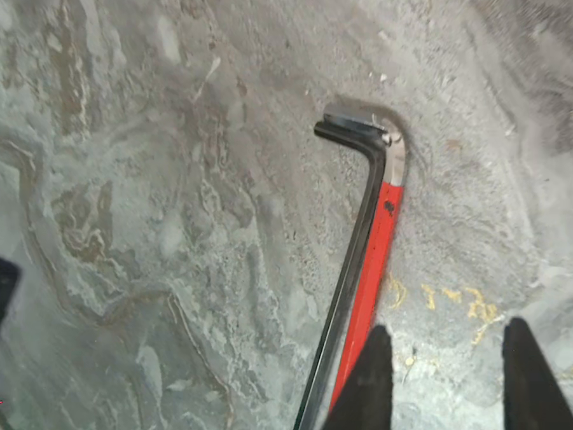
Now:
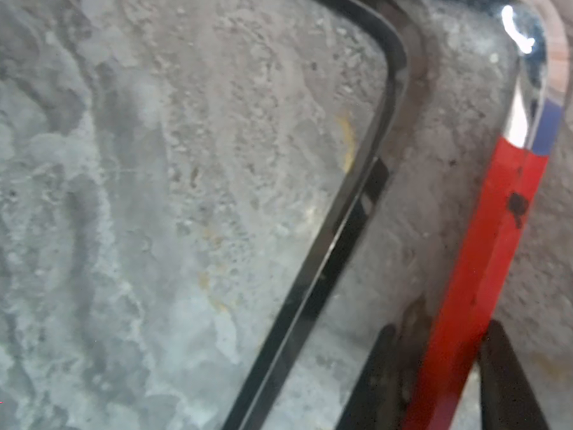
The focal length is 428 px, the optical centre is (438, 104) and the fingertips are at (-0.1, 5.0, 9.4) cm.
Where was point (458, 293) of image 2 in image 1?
[373, 256]
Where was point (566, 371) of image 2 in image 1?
[459, 295]
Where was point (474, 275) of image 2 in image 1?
[377, 245]
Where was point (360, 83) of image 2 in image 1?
[352, 180]
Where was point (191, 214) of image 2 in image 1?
[294, 252]
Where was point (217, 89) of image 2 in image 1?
[300, 196]
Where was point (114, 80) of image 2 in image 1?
[263, 201]
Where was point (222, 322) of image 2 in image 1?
[309, 301]
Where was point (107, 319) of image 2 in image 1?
[264, 309]
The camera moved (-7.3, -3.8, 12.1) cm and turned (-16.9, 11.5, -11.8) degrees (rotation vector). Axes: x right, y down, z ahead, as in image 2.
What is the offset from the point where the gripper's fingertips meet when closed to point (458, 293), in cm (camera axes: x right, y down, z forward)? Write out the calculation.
Match in image 1: (373, 256)
Lens distortion: small
With the camera's turn undone = (373, 256) rotated by (16.9, -11.5, 11.8) degrees = (270, 104)
Disparity in y = 104 - 293 = -189 px
Pixels from centre = 104 - 104 = 0 px
Depth = (focal length * move down - pixels from centre * move ahead) / disparity = (428 * (-3.8) - 0 * 12.1) / (-189) = (-1626.4 - 0) / (-189) = -1626.4 / (-189) = 8.6 cm
Right of the camera ≈ 0.4 cm
Down from the camera ≈ 3.6 cm
From the fingertips = (right, down, depth) - fingertips = (0.4, 3.6, 8.6) - (-0.1, 5.0, 9.4) = (0.5, -1.4, -0.8) cm
Between the fingers? maybe
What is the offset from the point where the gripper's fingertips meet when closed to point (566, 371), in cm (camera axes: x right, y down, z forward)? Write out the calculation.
Match in image 1: (459, 295)
Lens distortion: small
With the camera's turn undone = (459, 295) rotated by (16.9, -11.5, 11.8) degrees = (350, 152)
Disparity in y = 152 - 371 = -219 px
Pixels from centre = 152 - 104 = 48 px
Depth = (focal length * move down - pixels from centre * move ahead) / disparity = (428 * (-3.8) - 48 * 12.1) / (-219) = (-1626.4 - 580.8) / (-219) = -2207.2 / (-219) = 10.1 cm
Right of the camera ≈ 3.1 cm
Down from the camera ≈ 5.9 cm
From the fingertips = (right, down, depth) - fingertips = (3.1, 5.9, 10.1) - (-0.1, 5.0, 9.4) = (3.2, 0.9, 0.7) cm
Between the fingers? maybe
